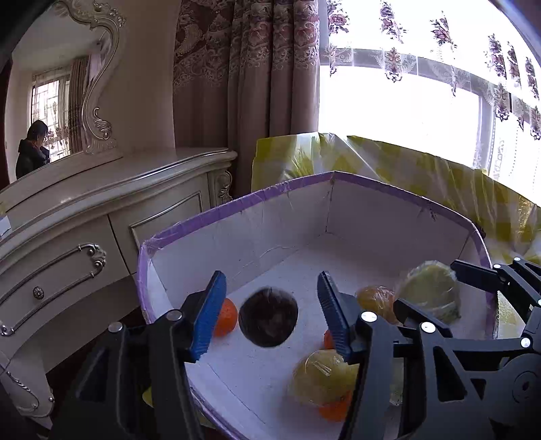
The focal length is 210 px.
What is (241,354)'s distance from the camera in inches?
7.10

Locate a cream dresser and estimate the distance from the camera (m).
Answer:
(101, 217), 0.295 m

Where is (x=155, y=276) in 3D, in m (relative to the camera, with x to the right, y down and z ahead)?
(-0.100, 0.044, 0.155)

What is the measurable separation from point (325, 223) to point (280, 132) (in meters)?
0.294

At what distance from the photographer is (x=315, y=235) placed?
355 mm

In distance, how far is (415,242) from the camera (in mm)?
263

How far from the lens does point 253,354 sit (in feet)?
0.594

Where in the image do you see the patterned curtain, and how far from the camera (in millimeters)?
[243,85], 453 millimeters

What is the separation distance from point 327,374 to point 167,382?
0.124 metres

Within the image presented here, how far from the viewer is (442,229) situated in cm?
22.3

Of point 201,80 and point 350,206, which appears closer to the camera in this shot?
point 350,206

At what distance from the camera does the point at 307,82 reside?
16.75 inches

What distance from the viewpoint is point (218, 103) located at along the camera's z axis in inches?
22.92

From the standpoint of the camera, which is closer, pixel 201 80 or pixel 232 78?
pixel 232 78

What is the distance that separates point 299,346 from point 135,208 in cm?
36.9

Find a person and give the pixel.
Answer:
[32, 147]

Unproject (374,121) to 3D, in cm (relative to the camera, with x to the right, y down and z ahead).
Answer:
(31.6, -31.9, 53.1)

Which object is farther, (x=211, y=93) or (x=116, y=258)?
(x=211, y=93)

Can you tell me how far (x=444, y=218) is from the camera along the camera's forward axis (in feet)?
0.721

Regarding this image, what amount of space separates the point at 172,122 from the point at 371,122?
0.780m
